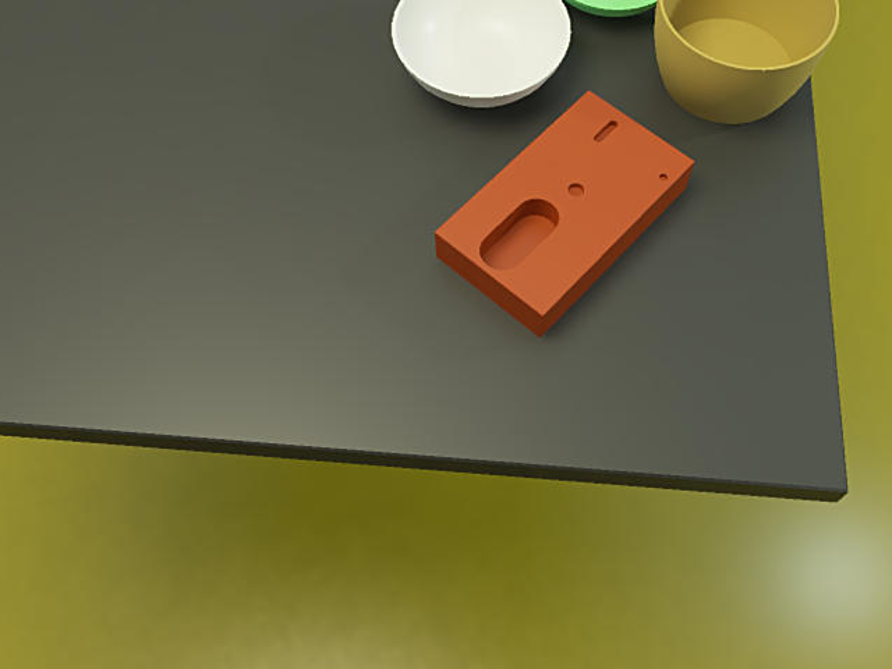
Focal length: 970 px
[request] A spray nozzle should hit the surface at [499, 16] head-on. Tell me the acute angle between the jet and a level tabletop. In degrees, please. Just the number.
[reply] 49
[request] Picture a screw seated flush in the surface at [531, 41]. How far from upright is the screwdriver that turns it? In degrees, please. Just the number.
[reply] 40
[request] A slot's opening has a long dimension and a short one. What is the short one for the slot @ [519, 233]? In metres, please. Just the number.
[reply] 0.036
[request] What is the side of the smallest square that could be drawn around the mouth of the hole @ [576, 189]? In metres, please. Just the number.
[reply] 0.013
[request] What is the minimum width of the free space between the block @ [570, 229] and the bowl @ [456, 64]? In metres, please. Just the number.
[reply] 0.033
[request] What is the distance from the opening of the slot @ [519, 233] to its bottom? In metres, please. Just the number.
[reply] 0.025
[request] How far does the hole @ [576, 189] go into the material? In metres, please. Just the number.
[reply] 0.006
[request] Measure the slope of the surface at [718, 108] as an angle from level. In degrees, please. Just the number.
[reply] 75
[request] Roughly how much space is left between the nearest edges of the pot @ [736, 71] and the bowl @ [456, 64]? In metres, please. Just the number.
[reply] 0.074
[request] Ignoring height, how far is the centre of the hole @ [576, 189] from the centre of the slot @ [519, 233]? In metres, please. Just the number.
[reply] 0.063
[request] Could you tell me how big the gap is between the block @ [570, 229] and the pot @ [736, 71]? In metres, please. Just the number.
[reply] 0.056
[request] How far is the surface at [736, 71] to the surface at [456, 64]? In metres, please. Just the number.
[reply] 0.257
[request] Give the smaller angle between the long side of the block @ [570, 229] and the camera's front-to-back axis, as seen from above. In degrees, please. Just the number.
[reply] 46
